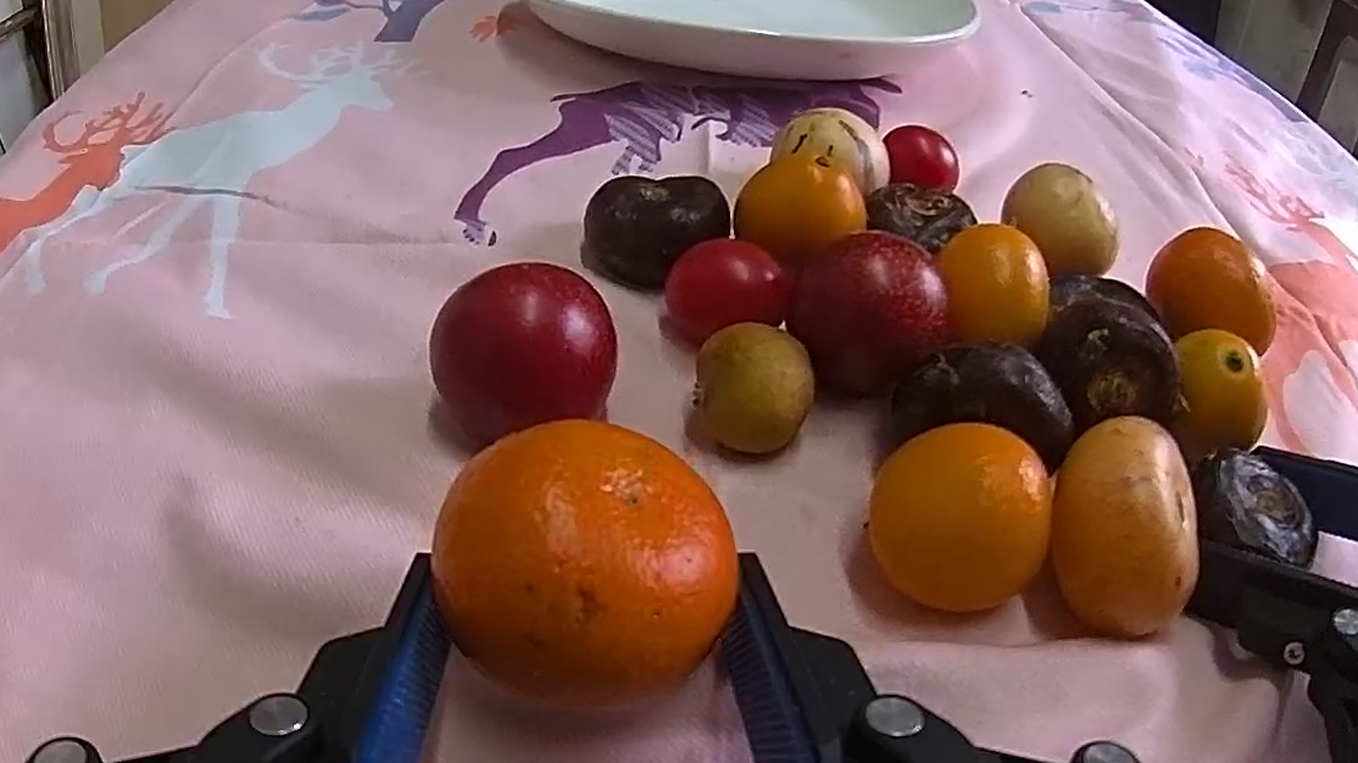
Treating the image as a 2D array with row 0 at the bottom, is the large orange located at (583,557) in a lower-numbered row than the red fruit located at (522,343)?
Yes

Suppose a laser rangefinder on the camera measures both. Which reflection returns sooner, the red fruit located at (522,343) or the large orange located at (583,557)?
The large orange

